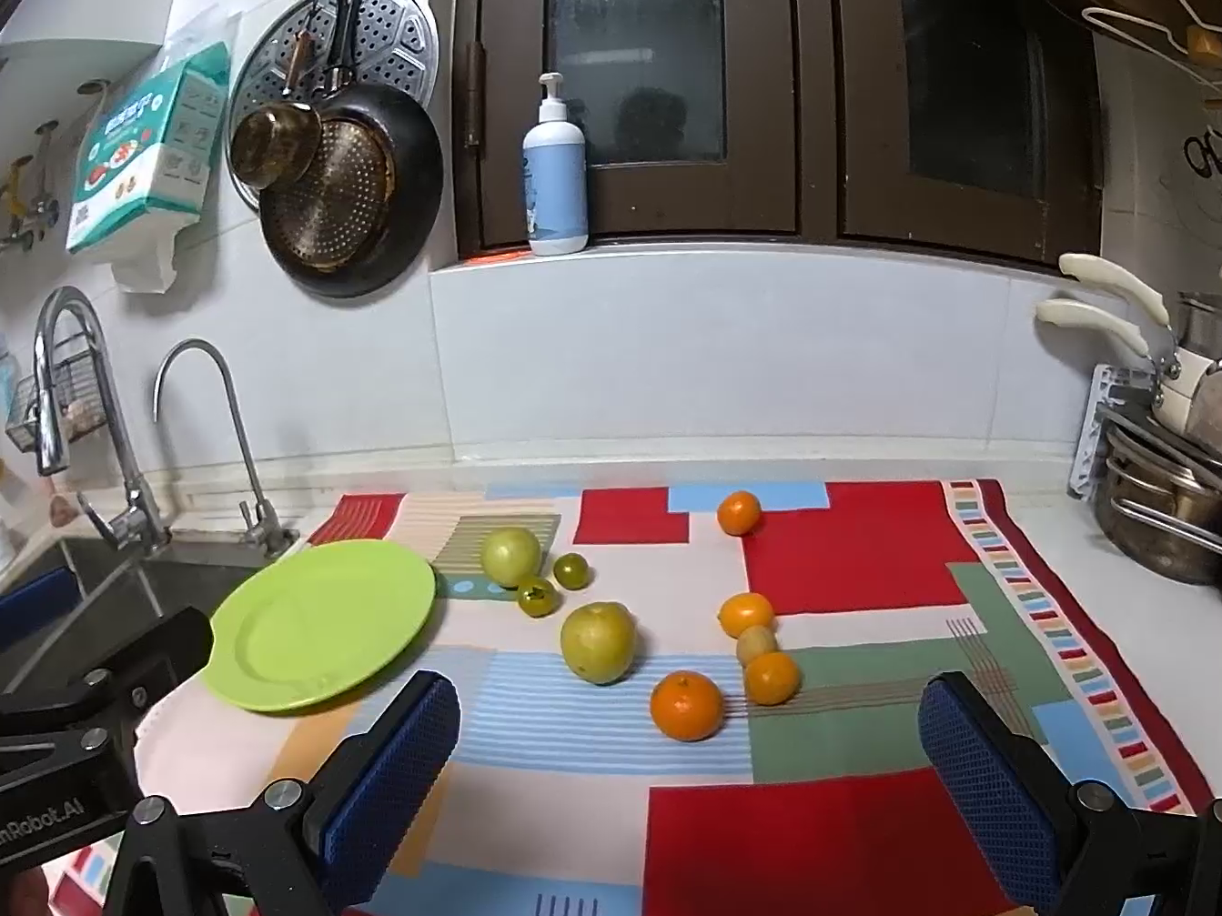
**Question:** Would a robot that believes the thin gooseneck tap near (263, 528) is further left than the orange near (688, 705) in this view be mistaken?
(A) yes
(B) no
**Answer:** (B)

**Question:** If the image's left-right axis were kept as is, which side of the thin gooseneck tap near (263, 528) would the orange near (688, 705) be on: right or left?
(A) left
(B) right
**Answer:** (B)

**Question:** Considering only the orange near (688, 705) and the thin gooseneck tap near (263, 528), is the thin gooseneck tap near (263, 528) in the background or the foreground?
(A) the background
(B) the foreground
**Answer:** (A)

